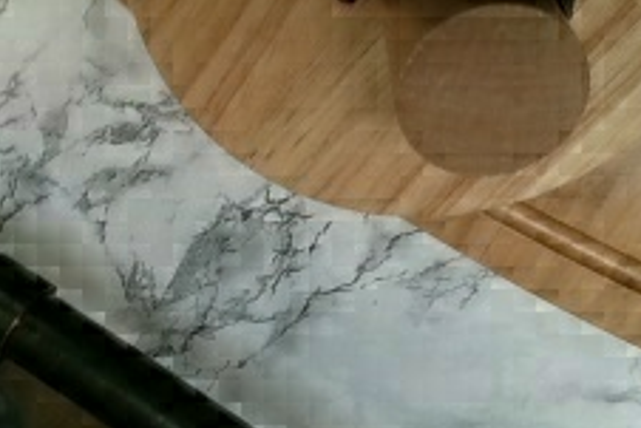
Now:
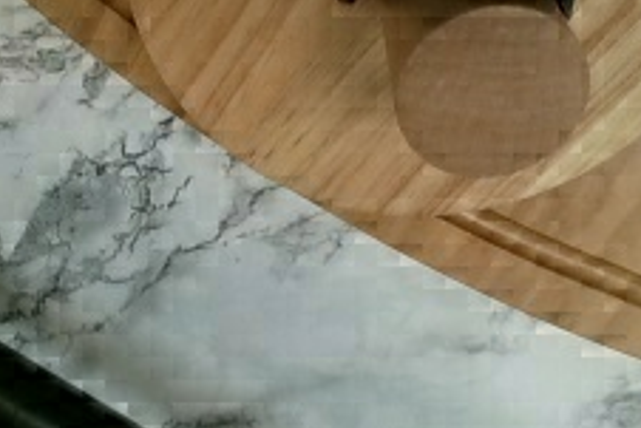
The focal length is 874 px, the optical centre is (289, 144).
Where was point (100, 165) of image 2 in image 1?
[246, 211]
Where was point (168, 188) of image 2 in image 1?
[309, 233]
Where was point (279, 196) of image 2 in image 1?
[415, 242]
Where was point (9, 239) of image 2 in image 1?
[162, 278]
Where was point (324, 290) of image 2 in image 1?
[460, 334]
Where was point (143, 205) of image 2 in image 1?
[285, 248]
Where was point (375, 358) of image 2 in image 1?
[512, 404]
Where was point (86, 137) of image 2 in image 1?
[234, 184]
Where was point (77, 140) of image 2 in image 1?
[226, 187]
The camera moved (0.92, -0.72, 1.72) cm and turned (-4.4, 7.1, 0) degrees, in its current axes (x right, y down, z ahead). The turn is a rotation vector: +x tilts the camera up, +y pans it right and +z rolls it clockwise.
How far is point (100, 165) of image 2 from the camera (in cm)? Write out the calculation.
In image 1: (246, 211)
Lens distortion: small
With the camera's turn undone = (246, 211) rotated by (4.4, -7.1, 0) degrees = (136, 144)
Parallax in x = 136 - 100 = 36 px
Pixels from centre = 136 - 289 = -153 px
Depth = (focal length * move right - pixels from centre * move ahead) / parallax = (874 * 0.92 - (-153) * 1.72) / 36 = (804.08 - (-263.16)) / 36 = 1067.24 / 36 = 29.6 cm
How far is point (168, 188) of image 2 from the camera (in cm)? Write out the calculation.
In image 1: (309, 233)
Lens distortion: small
With the camera's turn undone = (309, 233) rotated by (4.4, -7.1, 0) degrees = (201, 166)
Parallax in x = 201 - 168 = 33 px
Pixels from centre = 201 - 289 = -88 px
Depth = (focal length * move right - pixels from centre * move ahead) / parallax = (874 * 0.92 - (-88) * 1.72) / 33 = (804.08 - (-151.36)) / 33 = 955.44 / 33 = 29.0 cm
